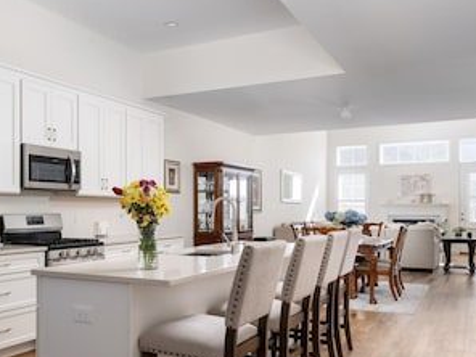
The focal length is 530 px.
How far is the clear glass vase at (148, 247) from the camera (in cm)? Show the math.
Edge pixels: (148, 224), (148, 270)
Real size ≈ 23.5 cm
Apparent size = 270 - 224 = 46 px
Distance from the camera = focal length * real size / apparent size = 530 * 23.5 / 46 = 270.8 cm
